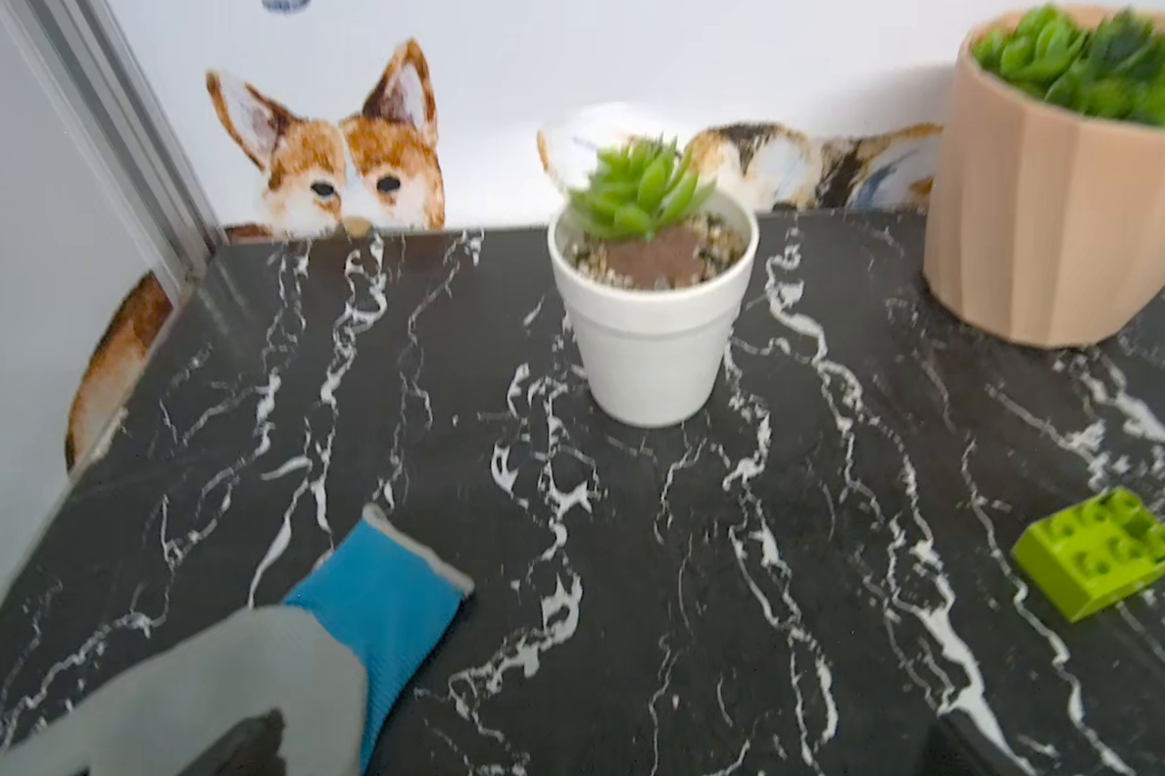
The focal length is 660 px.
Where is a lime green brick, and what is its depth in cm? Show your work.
Pixel: (1100, 548)
Endpoints: (1038, 584), (1153, 517)
Span in the image = √((1153 − 1038)² + (584 − 517)²) = 133 px
True span ≈ 5.2 cm
Distance = focal length × true span ÷ span in the image = 660 × 5.2 ÷ 133 = 25.8 cm
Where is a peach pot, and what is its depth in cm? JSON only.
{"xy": [1074, 209], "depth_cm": 28.5}
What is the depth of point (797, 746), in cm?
23.1
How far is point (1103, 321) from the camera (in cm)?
33.1
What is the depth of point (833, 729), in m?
0.234
